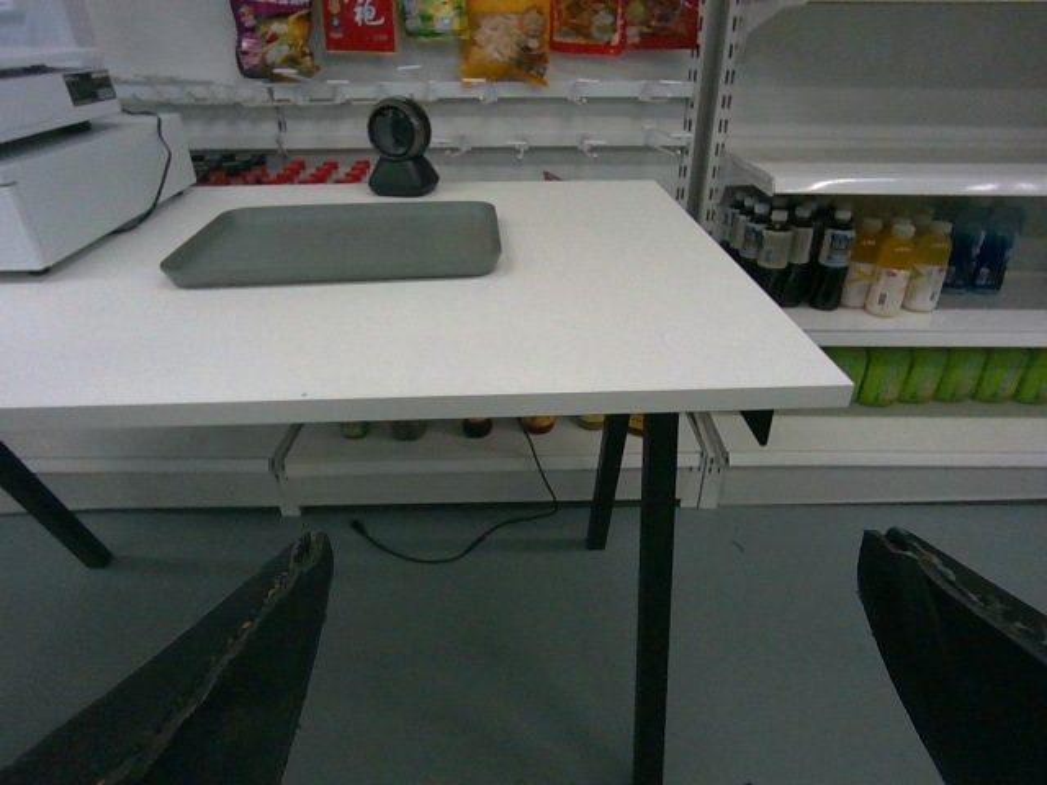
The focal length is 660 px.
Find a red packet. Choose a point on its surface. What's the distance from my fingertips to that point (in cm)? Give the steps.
Where the fingertips would meet: pixel (593, 552), depth ~ 10.1 cm
Red packet: pixel (357, 25), depth ~ 128.8 cm
Ahead = object depth - fingertip depth = 128.8 - 10.1 = 118.7 cm
Right of the fingertips ~ -36.0 cm
Down from the fingertips ~ -77.3 cm
Total distance = sqrt(ahead**2 + right**2 + down**2) = sqrt(118.7**2 + (-36.0)**2 + (-77.3)**2) = 146.2 cm
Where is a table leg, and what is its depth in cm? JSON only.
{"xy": [20, 481], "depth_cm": 112.1}
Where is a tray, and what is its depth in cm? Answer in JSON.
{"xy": [470, 246], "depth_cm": 76.1}
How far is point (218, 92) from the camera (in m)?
1.352
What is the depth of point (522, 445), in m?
1.410
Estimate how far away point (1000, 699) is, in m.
0.075
